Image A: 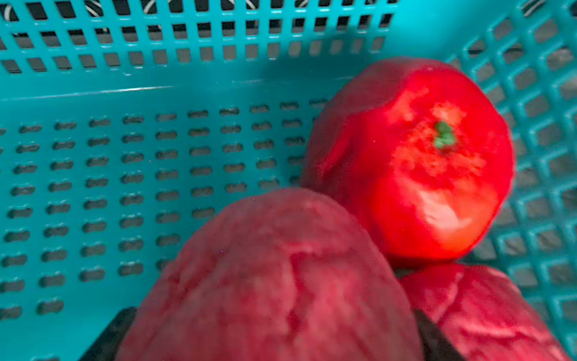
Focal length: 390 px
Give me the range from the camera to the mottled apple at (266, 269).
73 mm
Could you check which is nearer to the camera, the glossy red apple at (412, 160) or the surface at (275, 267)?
The surface at (275, 267)
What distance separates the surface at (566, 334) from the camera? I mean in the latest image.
139 mm
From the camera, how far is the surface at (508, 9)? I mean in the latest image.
142 mm
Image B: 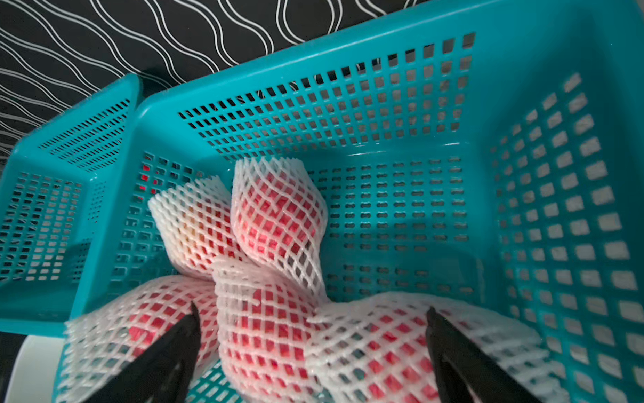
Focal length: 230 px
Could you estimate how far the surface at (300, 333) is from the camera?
148 mm
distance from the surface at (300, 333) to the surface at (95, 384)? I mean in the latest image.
140 mm
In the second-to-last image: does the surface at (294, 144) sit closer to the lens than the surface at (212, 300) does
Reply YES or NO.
NO
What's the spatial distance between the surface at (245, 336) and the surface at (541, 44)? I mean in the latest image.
236 mm
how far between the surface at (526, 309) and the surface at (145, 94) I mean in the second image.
384 mm
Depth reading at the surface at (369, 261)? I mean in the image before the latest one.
82 mm
